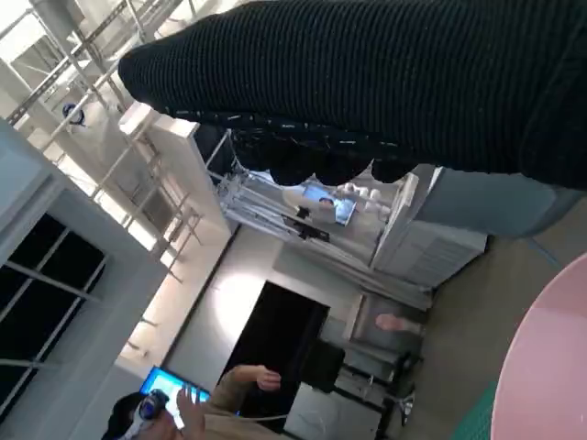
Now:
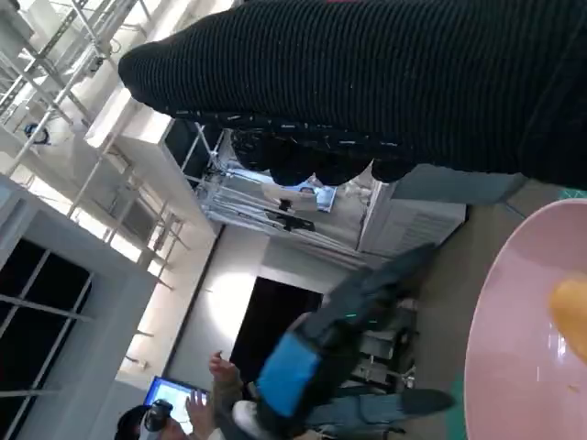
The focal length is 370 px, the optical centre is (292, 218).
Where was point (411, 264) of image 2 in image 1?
moved
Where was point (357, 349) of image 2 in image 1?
moved
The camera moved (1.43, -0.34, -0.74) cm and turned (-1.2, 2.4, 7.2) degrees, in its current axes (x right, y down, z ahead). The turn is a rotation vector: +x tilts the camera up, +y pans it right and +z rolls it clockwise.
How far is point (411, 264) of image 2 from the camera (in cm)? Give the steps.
Same point in image 1: it moved, so can't triangulate
Depth ≈ 23.7 cm
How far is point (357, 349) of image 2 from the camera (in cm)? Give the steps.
Same point in image 1: it moved, so can't triangulate
Depth ≈ 25.0 cm
